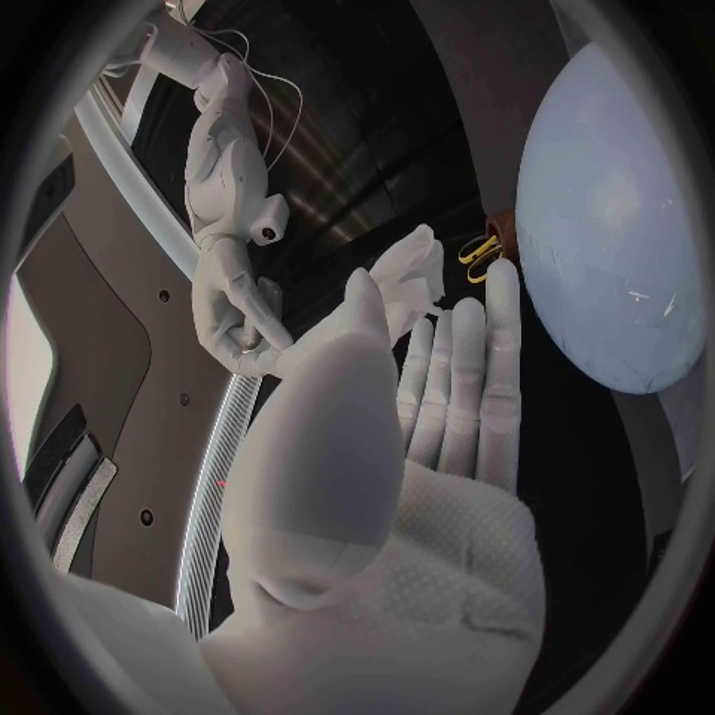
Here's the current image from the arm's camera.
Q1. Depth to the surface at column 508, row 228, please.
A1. Approx. 27.7cm

